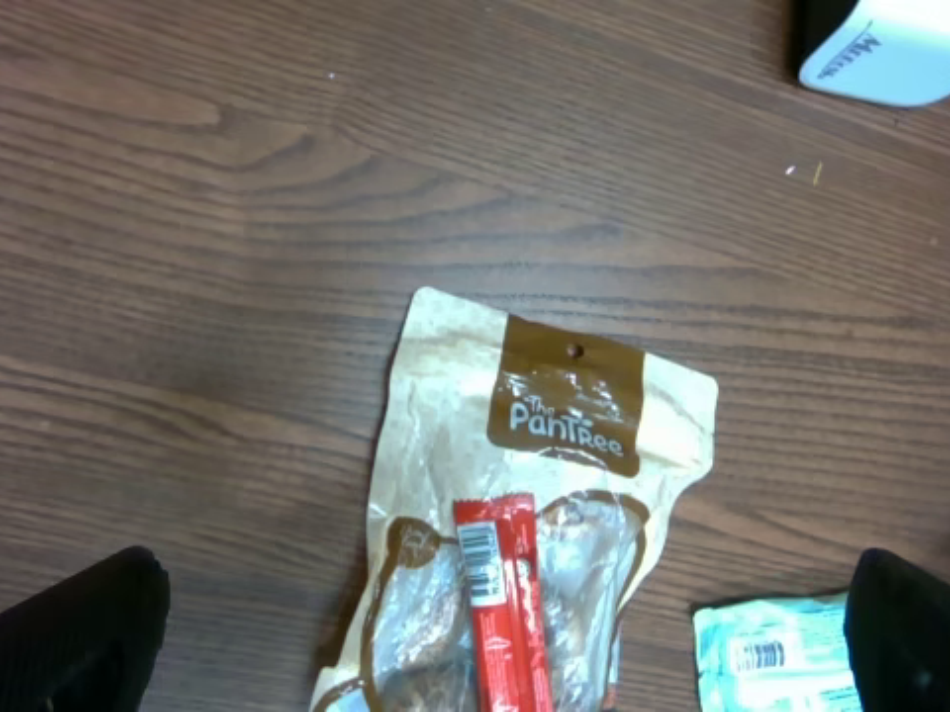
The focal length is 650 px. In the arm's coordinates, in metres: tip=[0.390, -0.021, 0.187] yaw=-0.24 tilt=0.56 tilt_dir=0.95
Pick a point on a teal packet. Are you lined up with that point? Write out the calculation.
Teal packet: at (770, 649)
Going straight down, the gripper lands at: (399, 464)
Offset right in the picture ≈ 0.182 m
Offset up in the picture ≈ -0.095 m
Picture right, in the arm's axes = (cos(yaw), sin(yaw)) = (cos(-0.24), sin(-0.24)) = (0.971, -0.238)
Picture up, in the arm's axes = (-sin(yaw), cos(yaw)) = (0.238, 0.971)
Move = offset right * picture right + offset up * picture up = 0.182 * (0.971, -0.238) + (-0.095) * (0.238, 0.971) = (0.154, -0.136) m
New position = tip + move = (0.390, -0.021) + (0.154, -0.136) = (0.544, -0.157) m
Distance to move = sqrt(0.154^2 + (-0.136)^2) = 0.205 m
Lined up (within 0.02 m)? 0.205 >= 0.02, so no
